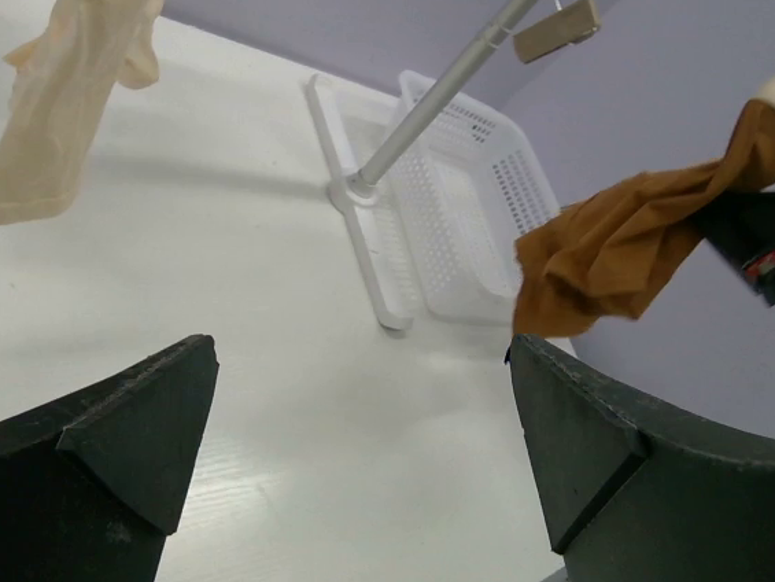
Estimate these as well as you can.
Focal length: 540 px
Question: gap between jaw tips and the brown fabric near (601, 261)? [cm] A rough figure will do. Digits only.
Answer: 33

Question: How far does the hand have to reach forward to get level with the grey rack pole near (494, 35)? [cm] A rough figure will do. Digits only.
Answer: 39

Question: How far do the fingertips need to slide left or right to match up with the grey rack pole near (494, 35)? [cm] A rough figure will do.
Answer: 11 right

